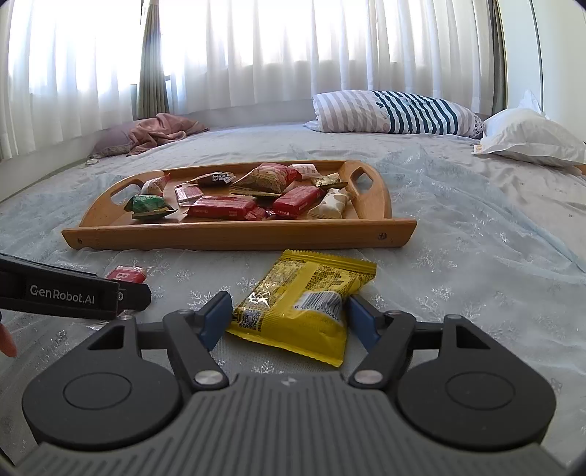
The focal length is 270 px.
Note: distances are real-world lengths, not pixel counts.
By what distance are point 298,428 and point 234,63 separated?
5.997ft

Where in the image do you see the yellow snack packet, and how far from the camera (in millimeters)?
[302,304], 131 millimeters

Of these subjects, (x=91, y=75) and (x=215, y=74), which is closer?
(x=91, y=75)

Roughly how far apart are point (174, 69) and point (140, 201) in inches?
67.45

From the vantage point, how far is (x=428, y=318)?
0.145 meters

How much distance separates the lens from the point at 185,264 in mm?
216

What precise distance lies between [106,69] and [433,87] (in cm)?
194.8

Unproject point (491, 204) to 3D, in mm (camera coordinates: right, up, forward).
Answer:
(268, 38, 292)

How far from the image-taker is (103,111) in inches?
43.85

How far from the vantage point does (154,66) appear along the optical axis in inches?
52.83

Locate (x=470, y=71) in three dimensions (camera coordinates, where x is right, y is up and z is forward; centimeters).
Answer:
(116.6, 104.8, 125.6)

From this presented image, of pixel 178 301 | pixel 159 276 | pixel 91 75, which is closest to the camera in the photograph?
pixel 178 301

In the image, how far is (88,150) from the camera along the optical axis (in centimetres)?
110.1

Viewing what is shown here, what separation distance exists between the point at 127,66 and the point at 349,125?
54.63 inches

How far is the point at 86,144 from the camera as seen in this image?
108.0cm

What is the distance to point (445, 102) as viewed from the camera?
1.158 metres

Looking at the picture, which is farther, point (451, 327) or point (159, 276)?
point (159, 276)

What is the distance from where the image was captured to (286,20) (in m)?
1.307
